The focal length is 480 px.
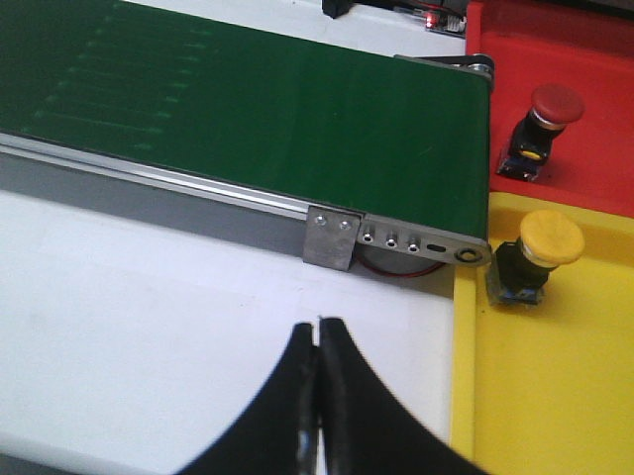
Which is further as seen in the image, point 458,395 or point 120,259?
point 120,259

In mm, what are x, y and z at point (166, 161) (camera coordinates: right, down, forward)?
(-97, -41, 308)

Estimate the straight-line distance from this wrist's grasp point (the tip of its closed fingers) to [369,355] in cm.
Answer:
21.3

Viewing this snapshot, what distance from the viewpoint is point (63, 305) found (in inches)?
12.73

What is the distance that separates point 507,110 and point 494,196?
0.136 metres

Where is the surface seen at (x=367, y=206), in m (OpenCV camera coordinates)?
(0.029, -0.013, 0.301)

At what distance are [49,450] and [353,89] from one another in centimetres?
30.0

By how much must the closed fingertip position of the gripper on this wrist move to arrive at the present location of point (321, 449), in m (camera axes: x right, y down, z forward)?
(0.000, 0.057, 0.078)

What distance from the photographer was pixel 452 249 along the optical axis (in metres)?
0.299

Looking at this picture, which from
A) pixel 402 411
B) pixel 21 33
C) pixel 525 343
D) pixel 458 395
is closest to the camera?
pixel 402 411

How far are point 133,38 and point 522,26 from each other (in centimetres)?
38.3

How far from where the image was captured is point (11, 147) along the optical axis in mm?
318

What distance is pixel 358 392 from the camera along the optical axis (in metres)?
0.082

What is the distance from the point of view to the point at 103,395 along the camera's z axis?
29.6 cm

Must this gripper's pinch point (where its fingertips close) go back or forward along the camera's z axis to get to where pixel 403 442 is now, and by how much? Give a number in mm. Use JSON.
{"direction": "back", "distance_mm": 50}

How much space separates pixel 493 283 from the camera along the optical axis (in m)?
0.335

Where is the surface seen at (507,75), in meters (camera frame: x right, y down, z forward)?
(0.186, -0.151, 0.486)

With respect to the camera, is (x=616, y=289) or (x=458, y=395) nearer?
(x=458, y=395)

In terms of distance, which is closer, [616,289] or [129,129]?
[129,129]

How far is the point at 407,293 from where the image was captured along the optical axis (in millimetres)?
350

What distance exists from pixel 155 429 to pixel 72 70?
0.248 metres

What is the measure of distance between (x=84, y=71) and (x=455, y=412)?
1.088ft

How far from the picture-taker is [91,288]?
332mm

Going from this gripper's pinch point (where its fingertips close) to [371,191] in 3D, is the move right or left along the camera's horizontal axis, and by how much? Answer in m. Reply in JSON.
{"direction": "right", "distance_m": 0.032}

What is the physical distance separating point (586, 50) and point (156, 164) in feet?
1.485

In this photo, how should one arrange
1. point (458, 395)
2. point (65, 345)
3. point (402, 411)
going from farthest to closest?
1. point (65, 345)
2. point (458, 395)
3. point (402, 411)

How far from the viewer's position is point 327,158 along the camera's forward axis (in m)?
0.319
